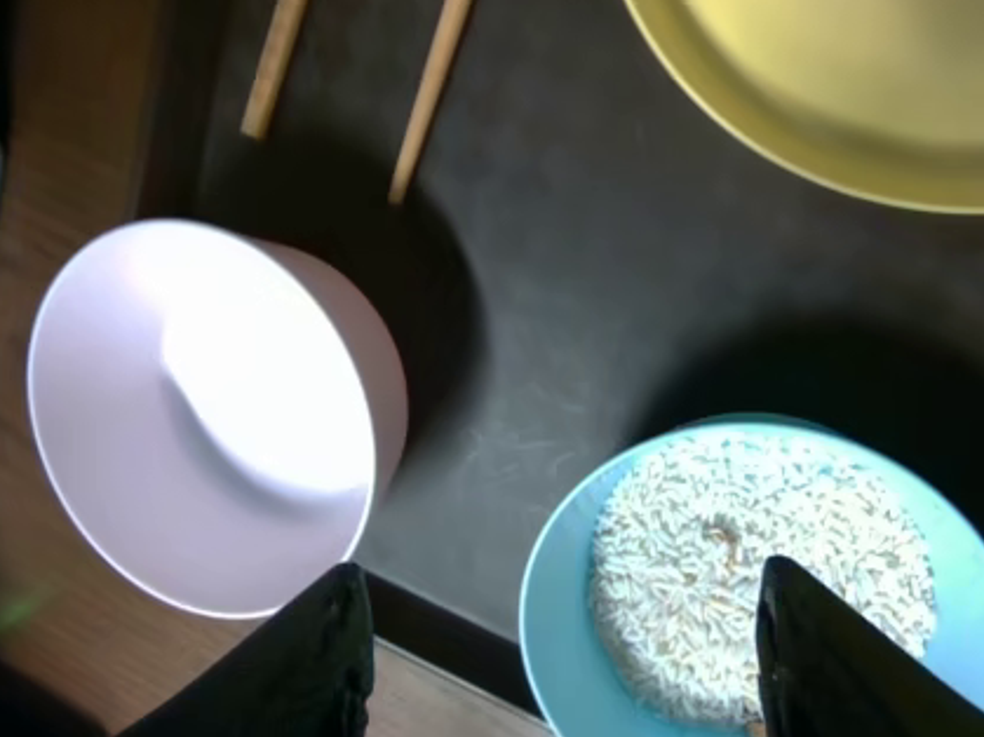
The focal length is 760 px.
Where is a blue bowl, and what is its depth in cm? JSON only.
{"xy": [616, 735], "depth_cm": 21.7}
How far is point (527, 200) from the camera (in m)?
0.226
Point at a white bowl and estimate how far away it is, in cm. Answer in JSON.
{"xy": [219, 376], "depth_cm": 26.2}
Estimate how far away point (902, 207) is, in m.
0.200
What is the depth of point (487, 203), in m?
0.229
